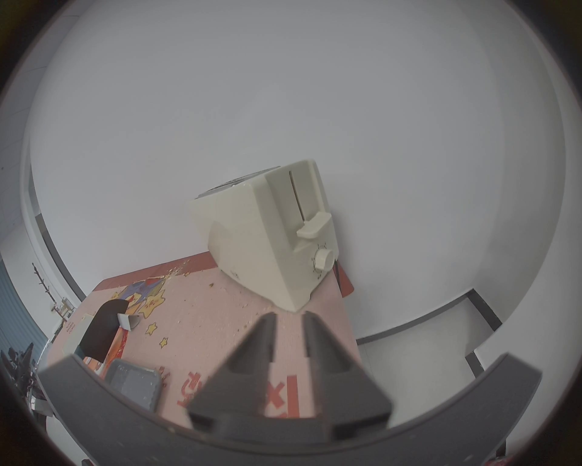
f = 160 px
* **camera-to-point at [182, 335] distance:** 18.6 cm
* **the toaster at [267, 234] z-depth:** 14.2 cm
* **foreground pick, the point at [245, 124] vs the point at [394, 206]:** the point at [245, 124]
* **point-to-point distance the toaster at [267, 234]–the point at [194, 178]:** 31.9 cm
